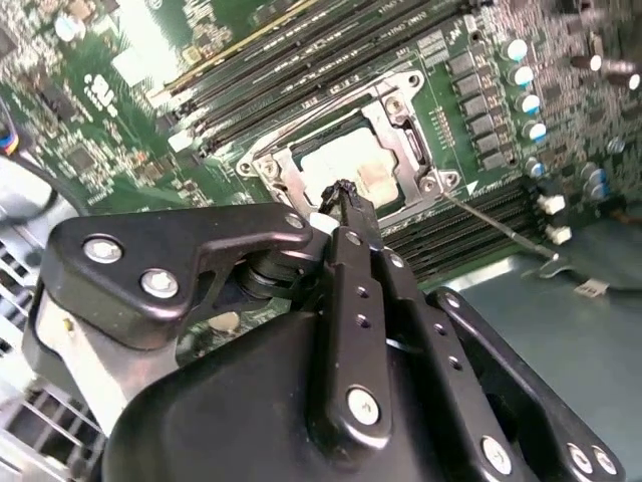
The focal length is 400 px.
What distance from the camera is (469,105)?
7.41 inches

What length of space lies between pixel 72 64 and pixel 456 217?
20.9cm

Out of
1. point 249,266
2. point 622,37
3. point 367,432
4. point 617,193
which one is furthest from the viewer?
point 617,193

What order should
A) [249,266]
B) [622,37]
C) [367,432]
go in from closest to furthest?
[367,432] < [249,266] < [622,37]

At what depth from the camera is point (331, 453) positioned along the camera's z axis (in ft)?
0.20

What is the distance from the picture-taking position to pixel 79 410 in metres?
0.24

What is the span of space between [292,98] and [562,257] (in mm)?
169

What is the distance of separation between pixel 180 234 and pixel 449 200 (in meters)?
0.17

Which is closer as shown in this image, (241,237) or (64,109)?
(241,237)

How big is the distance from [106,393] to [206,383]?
1.9cm

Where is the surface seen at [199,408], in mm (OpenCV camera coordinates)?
(-18, 25, 58)

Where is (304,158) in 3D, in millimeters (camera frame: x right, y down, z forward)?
(-8, -40, 200)

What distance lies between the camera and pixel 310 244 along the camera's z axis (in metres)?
0.12

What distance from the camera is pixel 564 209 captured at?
20.5 cm

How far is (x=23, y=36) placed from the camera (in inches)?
7.06

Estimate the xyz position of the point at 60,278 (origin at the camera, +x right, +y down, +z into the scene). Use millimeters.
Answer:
(-44, 7, 67)

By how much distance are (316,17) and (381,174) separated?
3.09 inches

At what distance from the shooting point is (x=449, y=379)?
0.264 ft

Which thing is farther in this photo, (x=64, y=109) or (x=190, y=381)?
(x=64, y=109)

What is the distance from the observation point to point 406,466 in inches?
2.59

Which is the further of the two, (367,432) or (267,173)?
(267,173)

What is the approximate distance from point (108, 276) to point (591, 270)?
0.737 feet

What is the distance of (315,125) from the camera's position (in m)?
0.20
